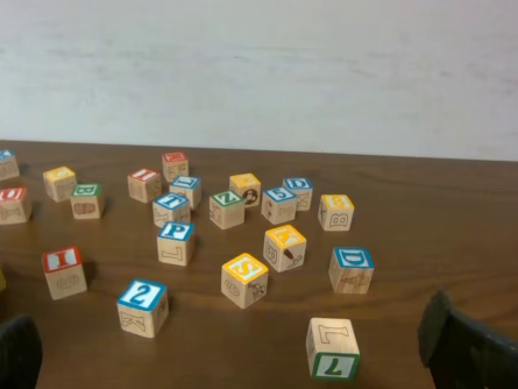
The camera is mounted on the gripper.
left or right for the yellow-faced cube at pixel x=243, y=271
right

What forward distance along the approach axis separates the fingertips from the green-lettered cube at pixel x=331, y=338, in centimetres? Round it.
12 centimetres

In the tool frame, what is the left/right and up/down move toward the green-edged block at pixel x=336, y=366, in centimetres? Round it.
right: 7 centimetres and down: 13 centimetres

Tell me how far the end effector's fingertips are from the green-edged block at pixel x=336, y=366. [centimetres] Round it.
19 centimetres

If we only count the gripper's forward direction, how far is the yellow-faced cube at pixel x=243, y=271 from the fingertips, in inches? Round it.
8 inches

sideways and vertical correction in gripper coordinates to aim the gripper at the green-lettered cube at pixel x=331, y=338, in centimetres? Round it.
right: 7 centimetres and down: 12 centimetres

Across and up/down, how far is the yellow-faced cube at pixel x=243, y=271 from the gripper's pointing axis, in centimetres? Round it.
right: 1 centimetre and down: 11 centimetres

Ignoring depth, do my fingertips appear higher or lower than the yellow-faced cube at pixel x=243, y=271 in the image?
lower

